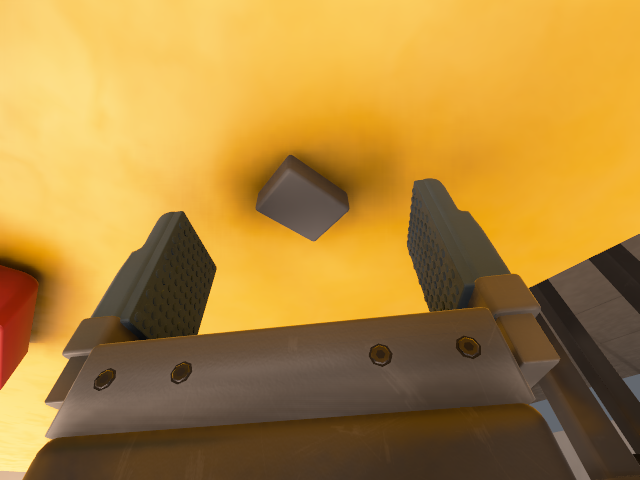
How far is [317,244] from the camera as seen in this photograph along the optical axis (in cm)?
18.1

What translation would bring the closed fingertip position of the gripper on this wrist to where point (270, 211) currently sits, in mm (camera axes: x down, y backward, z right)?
(-9, -11, -17)

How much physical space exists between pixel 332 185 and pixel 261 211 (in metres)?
0.038

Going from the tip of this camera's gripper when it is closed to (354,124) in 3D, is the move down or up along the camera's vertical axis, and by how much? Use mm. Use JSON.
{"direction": "up", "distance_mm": 46}

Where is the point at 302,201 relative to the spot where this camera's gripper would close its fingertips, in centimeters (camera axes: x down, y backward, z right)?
(-1.4, -0.8, -0.1)

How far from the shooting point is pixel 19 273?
0.585 feet

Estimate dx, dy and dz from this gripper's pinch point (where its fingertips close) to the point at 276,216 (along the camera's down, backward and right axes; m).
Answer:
(-0.007, -0.014, -0.014)

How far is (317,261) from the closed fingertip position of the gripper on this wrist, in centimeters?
6.4

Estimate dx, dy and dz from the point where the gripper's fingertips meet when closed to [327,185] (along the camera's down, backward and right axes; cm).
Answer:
(-2.2, -1.1, 1.1)

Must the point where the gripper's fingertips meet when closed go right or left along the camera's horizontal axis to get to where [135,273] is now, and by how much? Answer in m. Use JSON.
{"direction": "left", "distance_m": 0.054}

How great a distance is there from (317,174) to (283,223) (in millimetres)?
30

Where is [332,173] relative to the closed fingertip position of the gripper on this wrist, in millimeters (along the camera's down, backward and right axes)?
(-29, -15, 14)

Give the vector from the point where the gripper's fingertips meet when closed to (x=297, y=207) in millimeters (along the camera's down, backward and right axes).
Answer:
(-11, -10, -3)

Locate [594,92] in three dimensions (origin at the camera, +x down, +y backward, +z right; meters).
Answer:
(-0.062, -0.122, 0.116)

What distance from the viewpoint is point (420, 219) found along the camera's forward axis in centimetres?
11.2

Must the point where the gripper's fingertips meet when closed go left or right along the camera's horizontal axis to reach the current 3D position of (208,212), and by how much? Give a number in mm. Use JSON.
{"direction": "left", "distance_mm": 54}

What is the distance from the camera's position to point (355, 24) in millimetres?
103

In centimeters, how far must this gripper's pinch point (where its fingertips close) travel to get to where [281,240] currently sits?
4.9

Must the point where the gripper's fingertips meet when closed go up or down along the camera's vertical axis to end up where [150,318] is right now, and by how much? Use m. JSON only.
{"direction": "down", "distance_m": 0.030}

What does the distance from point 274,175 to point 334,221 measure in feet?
0.123
